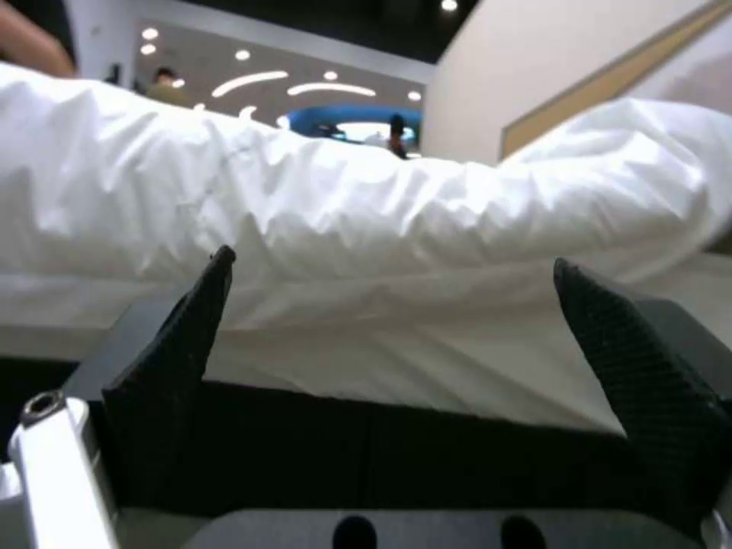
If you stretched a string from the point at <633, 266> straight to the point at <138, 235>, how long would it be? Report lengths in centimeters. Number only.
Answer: 53
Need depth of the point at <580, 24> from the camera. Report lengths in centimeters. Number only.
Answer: 162
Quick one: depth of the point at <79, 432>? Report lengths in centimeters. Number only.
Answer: 7
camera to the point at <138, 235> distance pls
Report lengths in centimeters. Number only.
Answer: 34
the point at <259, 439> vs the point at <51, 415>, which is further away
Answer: point at <259, 439>
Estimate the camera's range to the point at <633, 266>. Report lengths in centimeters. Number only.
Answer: 43
